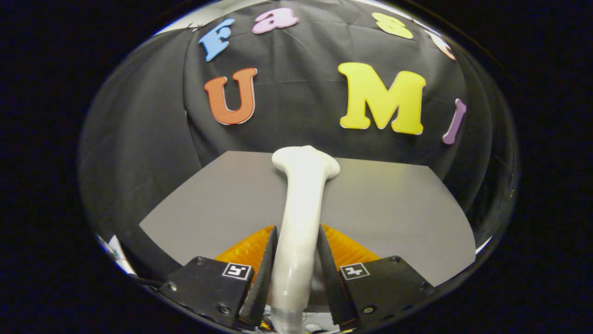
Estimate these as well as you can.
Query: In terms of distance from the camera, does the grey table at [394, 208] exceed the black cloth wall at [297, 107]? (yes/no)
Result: No
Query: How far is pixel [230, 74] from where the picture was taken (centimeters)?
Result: 44.3 centimeters
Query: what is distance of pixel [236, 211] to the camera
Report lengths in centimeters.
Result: 18.7 centimeters
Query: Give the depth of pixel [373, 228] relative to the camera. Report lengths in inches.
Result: 6.1 inches
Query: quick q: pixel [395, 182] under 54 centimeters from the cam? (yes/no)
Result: Yes
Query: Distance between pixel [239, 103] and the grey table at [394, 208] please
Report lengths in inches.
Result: 25.3 inches
